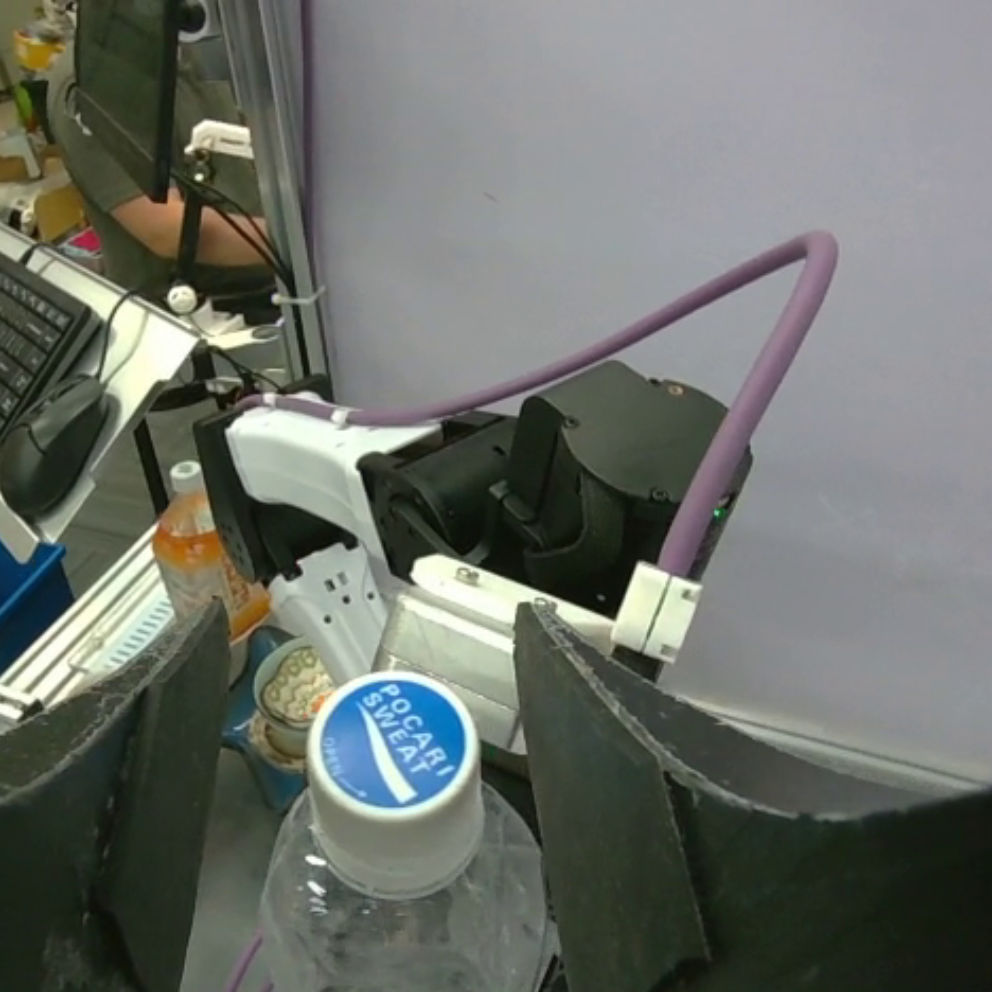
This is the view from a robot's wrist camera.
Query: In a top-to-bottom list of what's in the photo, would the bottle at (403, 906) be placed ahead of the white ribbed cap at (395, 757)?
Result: no
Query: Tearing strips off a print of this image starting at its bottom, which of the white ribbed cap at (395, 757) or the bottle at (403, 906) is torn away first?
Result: the bottle
